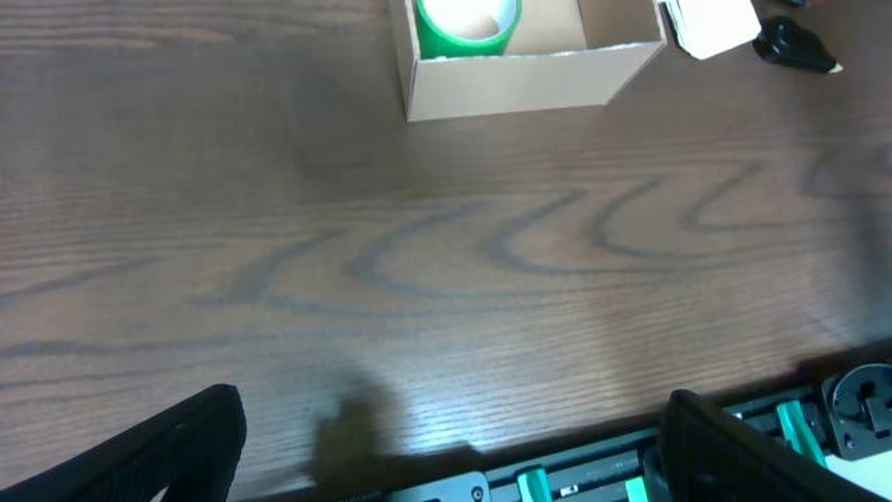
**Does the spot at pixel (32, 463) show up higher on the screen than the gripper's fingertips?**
no

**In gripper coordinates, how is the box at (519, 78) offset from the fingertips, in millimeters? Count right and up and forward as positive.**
53, 39, 297

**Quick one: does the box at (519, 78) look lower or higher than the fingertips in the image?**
higher

